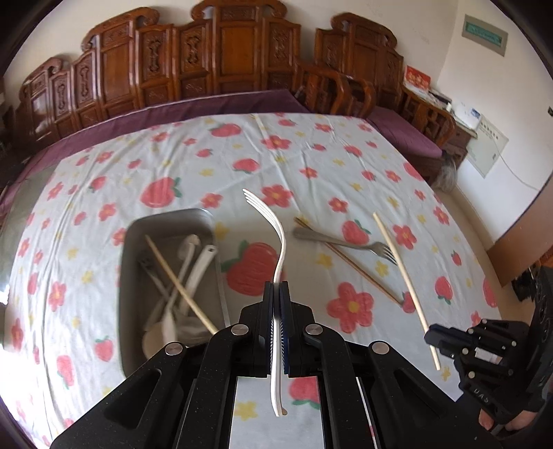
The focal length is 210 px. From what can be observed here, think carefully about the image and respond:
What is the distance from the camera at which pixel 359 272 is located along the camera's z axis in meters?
0.29

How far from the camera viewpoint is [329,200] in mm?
365

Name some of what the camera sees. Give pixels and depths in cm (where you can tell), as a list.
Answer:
- pale chopstick (180, 286): 22.2 cm
- white plastic fork (279, 230)
- white cloth (311, 162): 42.8 cm
- grey metal tray (131, 276): 21.8 cm

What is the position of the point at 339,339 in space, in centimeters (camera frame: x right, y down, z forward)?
(2.5, 4.1, 7.3)

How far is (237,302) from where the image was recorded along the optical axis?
24.7cm

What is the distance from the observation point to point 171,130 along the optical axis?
0.47 meters

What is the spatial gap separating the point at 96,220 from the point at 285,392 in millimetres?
410

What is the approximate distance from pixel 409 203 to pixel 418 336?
0.926 ft

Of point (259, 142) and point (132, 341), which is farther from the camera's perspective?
point (259, 142)

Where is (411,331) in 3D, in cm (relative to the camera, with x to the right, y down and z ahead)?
(19.4, 13.8, 23.7)

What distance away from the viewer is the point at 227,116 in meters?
0.53

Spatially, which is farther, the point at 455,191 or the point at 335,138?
the point at 455,191

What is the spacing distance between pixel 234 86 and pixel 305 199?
1.01m

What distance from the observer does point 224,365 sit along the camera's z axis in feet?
0.20

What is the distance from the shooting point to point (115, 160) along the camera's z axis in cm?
39.2

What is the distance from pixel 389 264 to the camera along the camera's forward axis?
29.9cm

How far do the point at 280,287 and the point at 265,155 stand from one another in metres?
0.37

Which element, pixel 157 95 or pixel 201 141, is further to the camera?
pixel 157 95
